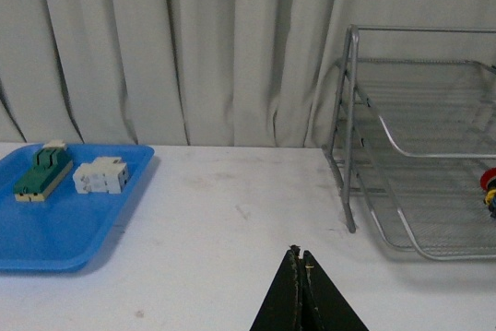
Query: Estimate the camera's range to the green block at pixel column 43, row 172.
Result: 59.5 cm
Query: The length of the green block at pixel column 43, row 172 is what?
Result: 11.8 cm
